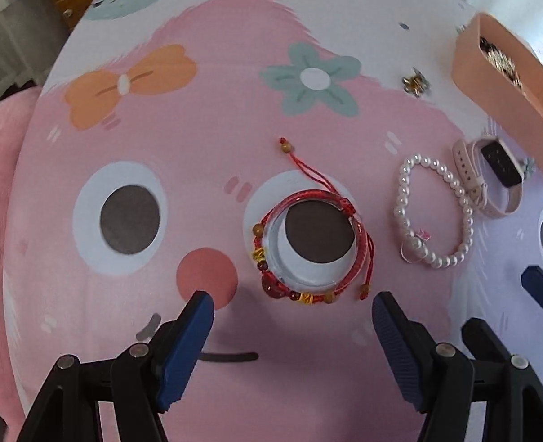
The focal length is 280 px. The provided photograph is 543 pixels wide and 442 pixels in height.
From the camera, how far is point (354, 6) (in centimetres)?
20.2

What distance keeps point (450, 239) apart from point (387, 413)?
0.127 meters

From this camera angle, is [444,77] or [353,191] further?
[444,77]

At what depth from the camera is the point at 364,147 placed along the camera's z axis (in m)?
0.169

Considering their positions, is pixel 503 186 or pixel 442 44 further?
pixel 442 44

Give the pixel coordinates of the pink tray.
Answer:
[522, 92]

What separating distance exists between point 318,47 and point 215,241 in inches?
6.50

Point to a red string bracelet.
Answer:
[314, 246]

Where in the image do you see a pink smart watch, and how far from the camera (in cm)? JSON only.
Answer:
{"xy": [492, 174], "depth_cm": 17.7}

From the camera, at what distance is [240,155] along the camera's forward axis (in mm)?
161

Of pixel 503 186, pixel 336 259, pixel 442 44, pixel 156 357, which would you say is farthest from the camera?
pixel 442 44

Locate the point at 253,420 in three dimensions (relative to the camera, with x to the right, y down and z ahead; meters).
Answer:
(-0.013, 0.117, 0.132)

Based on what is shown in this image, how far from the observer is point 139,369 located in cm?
6.5

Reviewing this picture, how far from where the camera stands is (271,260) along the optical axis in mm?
150

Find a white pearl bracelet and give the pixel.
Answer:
(434, 209)

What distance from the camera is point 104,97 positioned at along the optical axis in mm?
163

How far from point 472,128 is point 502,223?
3.39 inches

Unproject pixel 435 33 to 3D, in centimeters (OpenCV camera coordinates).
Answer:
(17.3, -20.4, 20.8)

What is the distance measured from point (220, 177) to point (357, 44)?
16.1cm

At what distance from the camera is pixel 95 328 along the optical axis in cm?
13.5

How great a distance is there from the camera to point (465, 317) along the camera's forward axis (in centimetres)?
15.2
